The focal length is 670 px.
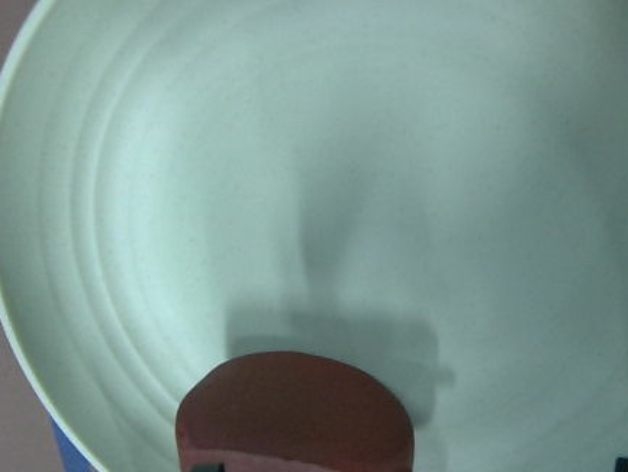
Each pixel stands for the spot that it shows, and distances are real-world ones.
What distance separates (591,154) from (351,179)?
0.057 meters

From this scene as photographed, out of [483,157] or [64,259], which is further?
[64,259]

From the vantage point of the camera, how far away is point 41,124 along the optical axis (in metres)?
0.162

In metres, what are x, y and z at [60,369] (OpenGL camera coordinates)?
(-0.069, -0.036, -0.189)

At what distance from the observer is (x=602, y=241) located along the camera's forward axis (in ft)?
0.524

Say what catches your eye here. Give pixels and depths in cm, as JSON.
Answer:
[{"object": "pale green plate", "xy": [477, 109], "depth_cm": 15.4}, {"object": "reddish-brown bun", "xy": [295, 443], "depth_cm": 15.9}]

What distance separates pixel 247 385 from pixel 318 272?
0.115 feet

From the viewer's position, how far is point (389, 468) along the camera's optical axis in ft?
0.520

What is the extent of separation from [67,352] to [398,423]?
9.2cm

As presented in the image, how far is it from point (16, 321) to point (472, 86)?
0.424 ft

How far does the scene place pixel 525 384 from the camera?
18.0cm

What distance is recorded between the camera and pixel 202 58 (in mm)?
161

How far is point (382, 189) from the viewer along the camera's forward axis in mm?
167

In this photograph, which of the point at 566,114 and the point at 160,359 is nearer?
the point at 566,114

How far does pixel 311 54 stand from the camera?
0.517ft

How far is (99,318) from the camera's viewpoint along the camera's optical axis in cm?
19.1

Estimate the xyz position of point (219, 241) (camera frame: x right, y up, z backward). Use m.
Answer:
(-0.025, -0.002, -0.183)

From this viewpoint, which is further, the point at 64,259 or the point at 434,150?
the point at 64,259
